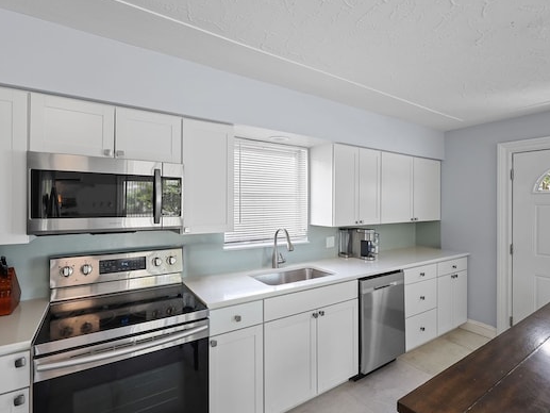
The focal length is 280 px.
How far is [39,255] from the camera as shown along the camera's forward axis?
167 centimetres

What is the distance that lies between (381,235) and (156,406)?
10.1 feet

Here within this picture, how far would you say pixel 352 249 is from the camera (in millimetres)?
3208

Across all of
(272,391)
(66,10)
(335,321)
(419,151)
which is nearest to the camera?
(66,10)

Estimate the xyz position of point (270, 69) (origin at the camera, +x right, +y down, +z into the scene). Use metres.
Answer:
(-0.04, -0.99, 2.07)

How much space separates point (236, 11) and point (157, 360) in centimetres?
188

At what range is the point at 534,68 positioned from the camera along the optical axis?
2145 millimetres

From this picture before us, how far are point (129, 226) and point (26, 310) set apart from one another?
70 centimetres

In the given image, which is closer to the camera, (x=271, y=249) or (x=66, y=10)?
(x=66, y=10)

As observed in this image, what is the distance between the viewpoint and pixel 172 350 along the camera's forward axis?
151cm

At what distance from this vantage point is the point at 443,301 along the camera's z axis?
3269 mm

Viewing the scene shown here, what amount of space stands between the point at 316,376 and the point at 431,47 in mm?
2411

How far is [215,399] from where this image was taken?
1.68 m

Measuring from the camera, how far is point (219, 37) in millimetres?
1675

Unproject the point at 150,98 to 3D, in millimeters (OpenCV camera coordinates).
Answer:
(-789, -679, 1765)

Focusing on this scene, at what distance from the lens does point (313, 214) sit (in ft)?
9.70

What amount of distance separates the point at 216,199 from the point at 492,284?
3.42 meters

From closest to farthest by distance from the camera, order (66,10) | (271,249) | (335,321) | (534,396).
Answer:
1. (534,396)
2. (66,10)
3. (335,321)
4. (271,249)

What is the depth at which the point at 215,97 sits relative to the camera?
2024mm

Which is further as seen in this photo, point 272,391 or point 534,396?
point 272,391

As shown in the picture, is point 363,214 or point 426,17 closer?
point 426,17

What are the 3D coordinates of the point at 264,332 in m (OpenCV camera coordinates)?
(-0.08, 0.86, 1.88)

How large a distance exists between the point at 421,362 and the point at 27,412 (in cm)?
312
